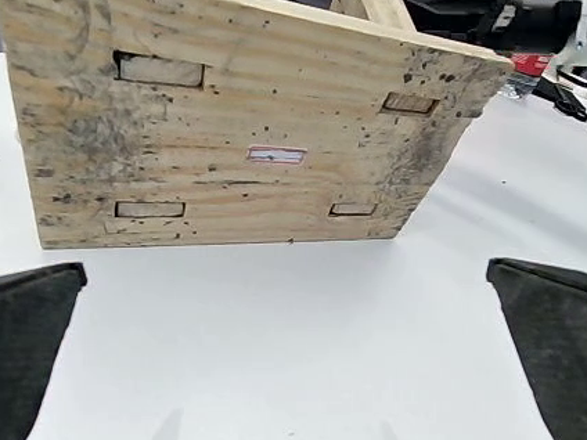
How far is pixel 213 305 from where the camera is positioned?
235mm

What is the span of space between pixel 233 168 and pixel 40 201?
0.313 ft

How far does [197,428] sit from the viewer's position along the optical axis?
174 mm

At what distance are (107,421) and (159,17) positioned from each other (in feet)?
0.530

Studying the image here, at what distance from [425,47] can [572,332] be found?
7.28 inches

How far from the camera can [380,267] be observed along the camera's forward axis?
0.290 metres

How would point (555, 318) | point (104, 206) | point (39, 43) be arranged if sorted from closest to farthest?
point (555, 318) → point (39, 43) → point (104, 206)

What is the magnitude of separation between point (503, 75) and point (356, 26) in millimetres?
104

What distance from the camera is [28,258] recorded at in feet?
0.765

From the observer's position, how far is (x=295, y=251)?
0.285 meters

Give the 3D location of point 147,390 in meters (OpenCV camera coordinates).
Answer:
(-0.065, 0.076, 0.183)

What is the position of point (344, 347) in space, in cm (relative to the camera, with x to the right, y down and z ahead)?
(2.8, 7.2, 22.8)

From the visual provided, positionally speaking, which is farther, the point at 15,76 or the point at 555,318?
the point at 15,76

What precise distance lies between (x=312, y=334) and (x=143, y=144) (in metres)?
0.131

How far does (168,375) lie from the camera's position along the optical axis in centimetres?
19.3

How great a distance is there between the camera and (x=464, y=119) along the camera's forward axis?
26.3 cm

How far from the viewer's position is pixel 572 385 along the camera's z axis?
6.4 centimetres

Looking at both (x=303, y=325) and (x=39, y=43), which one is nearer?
(x=39, y=43)

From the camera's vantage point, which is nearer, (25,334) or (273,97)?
(25,334)

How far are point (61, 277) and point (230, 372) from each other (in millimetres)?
127

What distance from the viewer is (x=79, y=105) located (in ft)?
0.619

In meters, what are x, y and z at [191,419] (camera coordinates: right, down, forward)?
(-0.044, 0.087, 0.177)

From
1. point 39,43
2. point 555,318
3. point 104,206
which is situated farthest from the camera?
point 104,206
